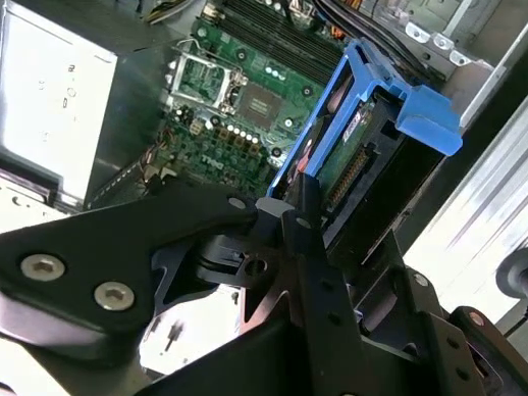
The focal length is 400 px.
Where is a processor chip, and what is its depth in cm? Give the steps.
Pixel: (259, 102)
Endpoints: (240, 97), (277, 115)
Apparent size = sqrt((277 - 240)^2 + (115 - 97)^2) = 41 px
Physical size: about 4.2 cm
Distance from the camera = focal length * physical size / apparent size = 400 * 4.2 / 41 = 41.0 cm
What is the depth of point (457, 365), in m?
0.087
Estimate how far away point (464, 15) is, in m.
0.386
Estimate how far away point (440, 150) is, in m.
0.118
